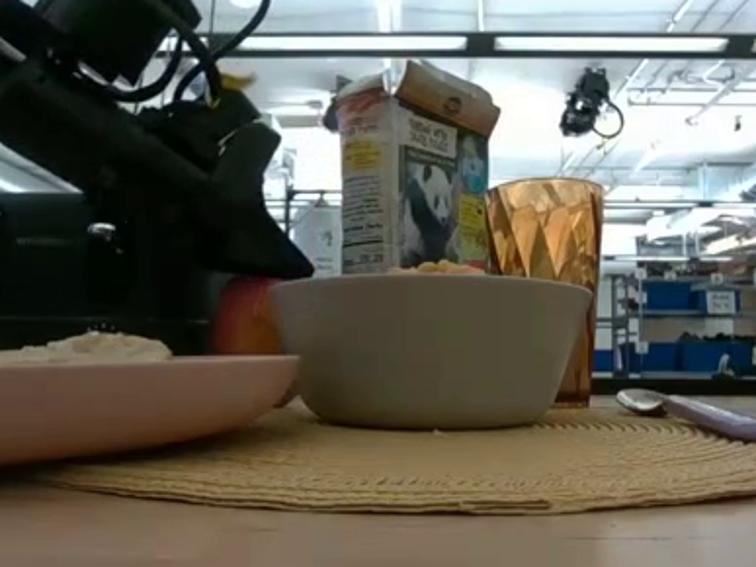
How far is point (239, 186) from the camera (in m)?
0.332
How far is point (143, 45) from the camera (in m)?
0.373
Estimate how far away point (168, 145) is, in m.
0.384
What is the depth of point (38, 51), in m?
0.355
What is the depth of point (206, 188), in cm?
32.9
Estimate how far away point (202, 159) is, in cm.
39.6
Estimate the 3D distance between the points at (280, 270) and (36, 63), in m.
0.181
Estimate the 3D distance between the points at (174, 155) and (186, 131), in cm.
1.7
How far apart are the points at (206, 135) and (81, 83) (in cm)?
7.3
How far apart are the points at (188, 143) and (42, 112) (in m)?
0.078
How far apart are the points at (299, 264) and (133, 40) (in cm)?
16.7
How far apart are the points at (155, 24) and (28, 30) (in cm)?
7.2
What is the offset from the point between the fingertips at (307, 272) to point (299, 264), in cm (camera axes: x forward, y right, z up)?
-1.2, -0.3, 0.5
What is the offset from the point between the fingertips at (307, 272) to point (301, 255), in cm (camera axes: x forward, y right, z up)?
-1.1, -0.2, 1.2
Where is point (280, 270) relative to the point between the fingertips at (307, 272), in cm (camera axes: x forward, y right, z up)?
-2.0, -1.5, 0.1
